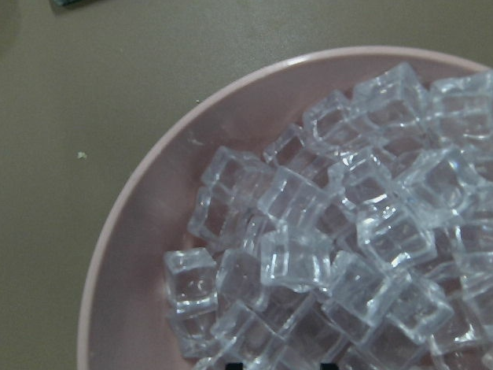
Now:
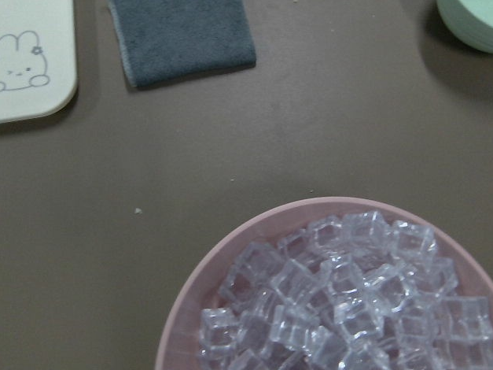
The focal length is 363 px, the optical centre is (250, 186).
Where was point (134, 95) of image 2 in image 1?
[63, 16]
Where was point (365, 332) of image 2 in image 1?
[407, 255]
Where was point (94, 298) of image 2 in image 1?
[36, 275]
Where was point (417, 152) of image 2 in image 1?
[439, 31]
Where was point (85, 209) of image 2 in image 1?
[13, 163]
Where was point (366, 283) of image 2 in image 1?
[399, 182]
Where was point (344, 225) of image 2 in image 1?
[356, 102]
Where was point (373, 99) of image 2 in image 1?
out of view
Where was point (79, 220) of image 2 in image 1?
[8, 178]
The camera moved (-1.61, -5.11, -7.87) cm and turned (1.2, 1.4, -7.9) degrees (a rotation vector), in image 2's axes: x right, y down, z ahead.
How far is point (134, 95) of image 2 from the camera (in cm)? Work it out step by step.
In image 1: (63, 16)
Lens distortion: small
Corrected for the turn = (63, 16) rotated by (-1.2, -1.4, 7.9) degrees = (78, -1)
Shift in y = -1 - 95 = -96 px
Pixels from centre = -1 - 186 = -187 px
Depth = (focal length * move down - pixels from centre * move ahead) / shift = (363 * (-5.11) - (-187) * (-7.87)) / (-96) = (-1854.93 - 1471.69) / (-96) = -3326.62 / (-96) = 34.7 cm
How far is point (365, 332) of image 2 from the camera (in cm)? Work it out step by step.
In image 1: (407, 255)
Lens distortion: small
Corrected for the turn = (407, 255) rotated by (-1.2, -1.4, 7.9) degrees = (386, 282)
Shift in y = 282 - 332 = -50 px
Pixels from centre = 282 - 186 = 96 px
Depth = (focal length * move down - pixels from centre * move ahead) / shift = (363 * (-5.11) - 96 * (-7.87)) / (-50) = (-1854.93 - (-755.52)) / (-50) = -1099.41 / (-50) = 22.0 cm
